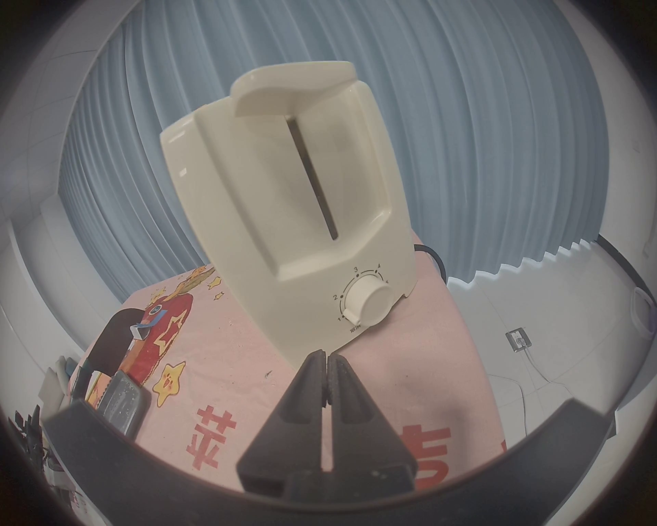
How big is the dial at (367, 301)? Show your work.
True size ≈ 2.9 cm
Opposite edges: (352, 323), (382, 280)
Size in the image = √((382 - 352)² + (323 - 280)²) = 52 px
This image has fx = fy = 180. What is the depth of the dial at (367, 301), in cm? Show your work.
Distance from the camera = focal length × true size / size in the image = 180 × 2.9 / 52 = 10.0 cm
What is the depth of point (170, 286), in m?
0.412
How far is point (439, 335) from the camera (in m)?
0.107
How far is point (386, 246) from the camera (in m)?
0.109
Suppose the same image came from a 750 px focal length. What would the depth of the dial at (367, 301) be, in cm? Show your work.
Distance from the camera = focal length × true size / size in the image = 750 × 2.9 / 52 = 41.8 cm
